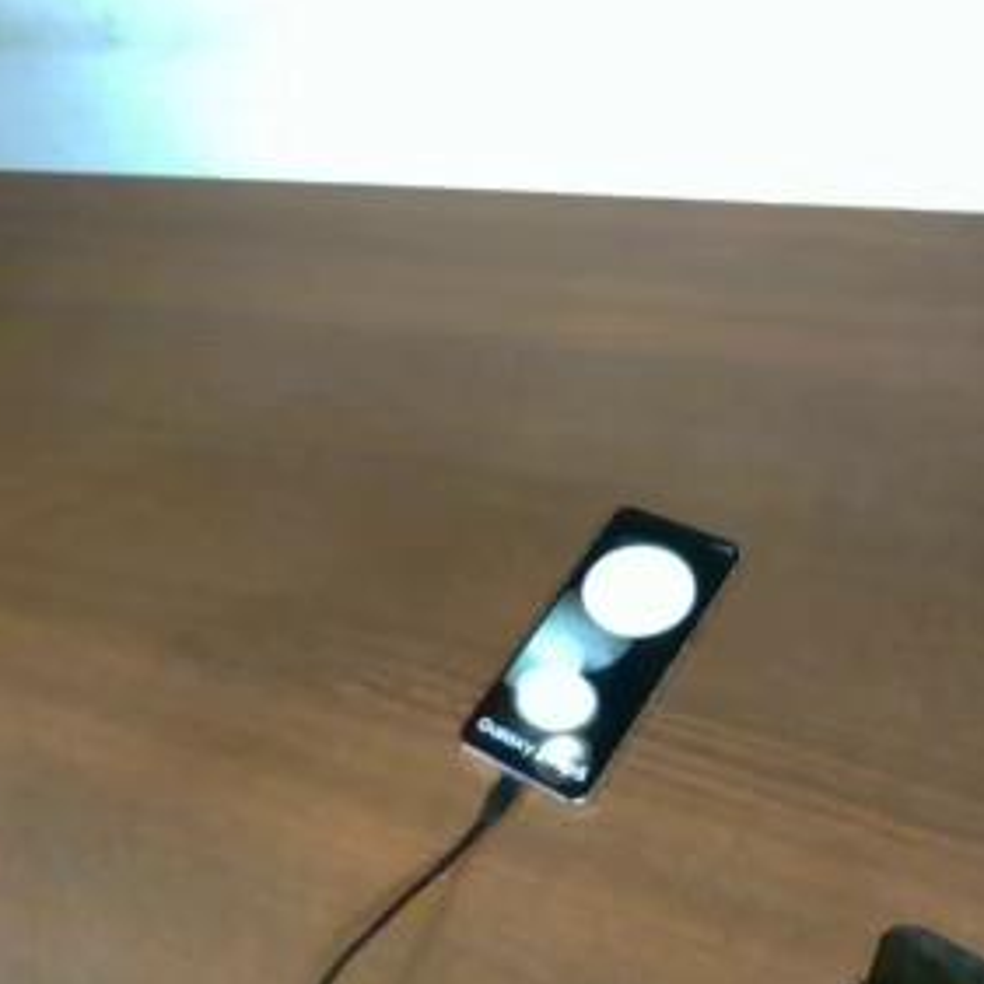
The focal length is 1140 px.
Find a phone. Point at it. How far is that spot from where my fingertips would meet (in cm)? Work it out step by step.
Where the fingertips would meet: at (320, 976), depth ~ 9.5 cm
Phone: at (586, 670), depth ~ 56.3 cm
Ahead = object depth - fingertip depth = 56.3 - 9.5 = 46.8 cm
Right of the fingertips ~ 13.0 cm
Down from the fingertips ~ 2.1 cm
Distance = sqrt(ahead**2 + right**2 + down**2) = sqrt(46.8**2 + 13.0**2 + 2.1**2) = 48.6 cm
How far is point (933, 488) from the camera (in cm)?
58.0
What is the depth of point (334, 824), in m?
0.555
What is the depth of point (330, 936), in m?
0.520
